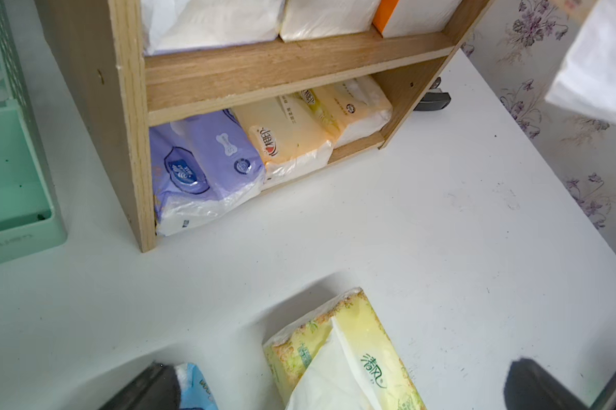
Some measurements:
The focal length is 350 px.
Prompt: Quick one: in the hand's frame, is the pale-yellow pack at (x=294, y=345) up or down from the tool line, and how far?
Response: Shift 5.7 in down.

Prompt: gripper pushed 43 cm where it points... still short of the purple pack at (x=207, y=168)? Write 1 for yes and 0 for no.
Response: 0

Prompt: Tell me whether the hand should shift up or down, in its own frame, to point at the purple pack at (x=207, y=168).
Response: It's down.

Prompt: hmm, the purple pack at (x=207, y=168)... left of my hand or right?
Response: Should be left.

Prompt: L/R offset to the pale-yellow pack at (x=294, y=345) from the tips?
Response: Should be 1.6 in to the left.

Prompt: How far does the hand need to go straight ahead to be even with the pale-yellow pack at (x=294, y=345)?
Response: Estimated 5.1 in.

